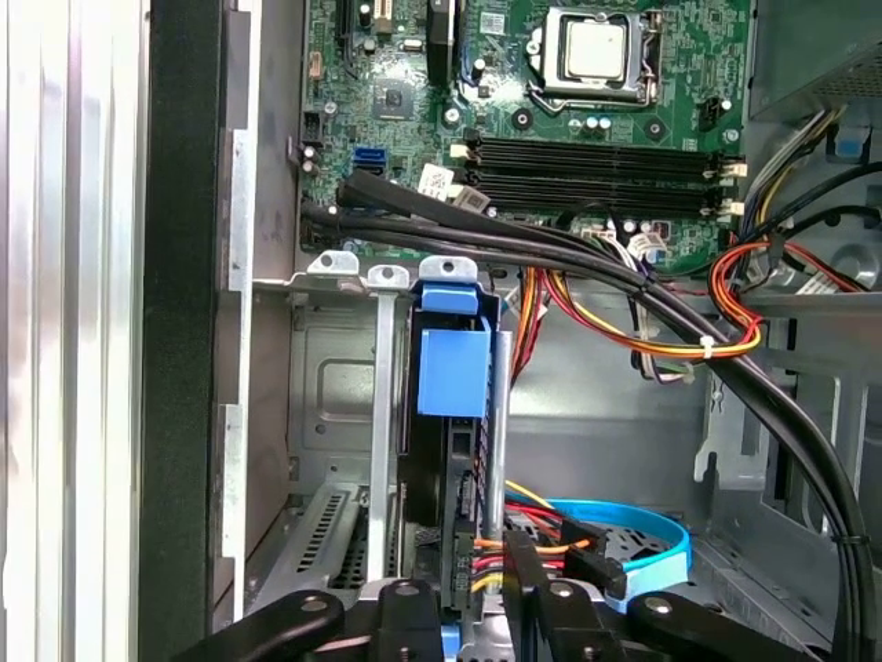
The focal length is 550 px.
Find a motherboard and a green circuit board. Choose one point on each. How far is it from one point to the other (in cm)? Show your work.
Motherboard: pixel (525, 109), depth ≈ 30.0 cm
Green circuit board: pixel (703, 54), depth ≈ 30.4 cm
Gap across the image ≈ 10.7 cm
Depth gap = 30.4 - 30.0 = 0.4 cm
Distance = √(gap across the image² + depth gap²) = √(10.7² + 0.4²) = 10.7 cm
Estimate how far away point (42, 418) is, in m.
0.318
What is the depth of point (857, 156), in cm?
32.0
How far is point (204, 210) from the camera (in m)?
0.144
